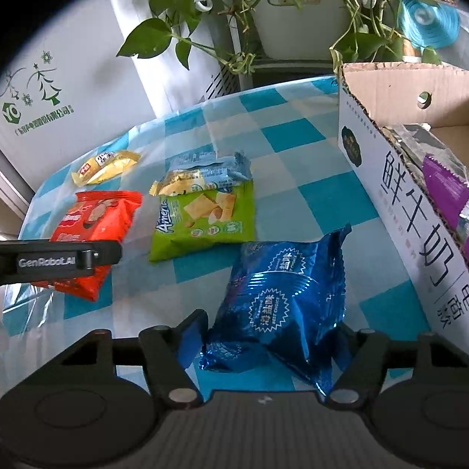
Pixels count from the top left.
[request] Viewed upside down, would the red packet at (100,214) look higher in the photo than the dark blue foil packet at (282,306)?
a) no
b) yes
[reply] a)
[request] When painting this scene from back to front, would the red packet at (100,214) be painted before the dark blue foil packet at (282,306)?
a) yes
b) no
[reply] a)
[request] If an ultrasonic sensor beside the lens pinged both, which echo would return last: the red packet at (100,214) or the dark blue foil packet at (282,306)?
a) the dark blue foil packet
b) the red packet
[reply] b)
